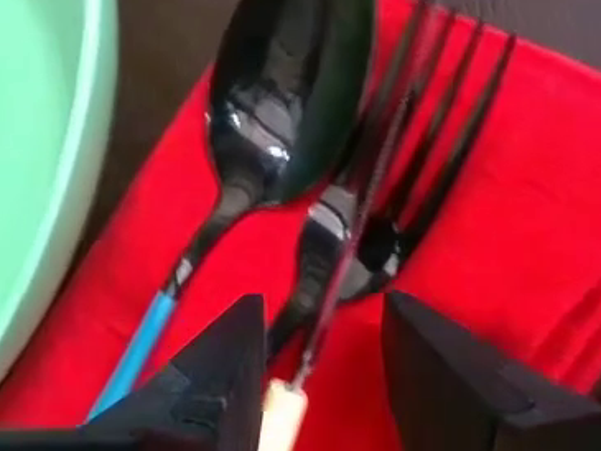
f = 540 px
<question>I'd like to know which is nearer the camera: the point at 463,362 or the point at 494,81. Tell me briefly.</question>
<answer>The point at 463,362 is closer.</answer>
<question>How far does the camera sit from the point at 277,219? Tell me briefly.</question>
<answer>Depth: 13.2 centimeters.</answer>
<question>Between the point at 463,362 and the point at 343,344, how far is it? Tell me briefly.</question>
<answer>Around 5.0 centimeters, point to point.</answer>
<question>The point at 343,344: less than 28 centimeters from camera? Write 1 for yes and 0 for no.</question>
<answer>1</answer>
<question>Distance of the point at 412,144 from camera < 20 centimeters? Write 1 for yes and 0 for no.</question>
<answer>1</answer>
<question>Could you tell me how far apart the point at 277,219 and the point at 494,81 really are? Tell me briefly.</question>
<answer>roughly 5.8 centimeters</answer>
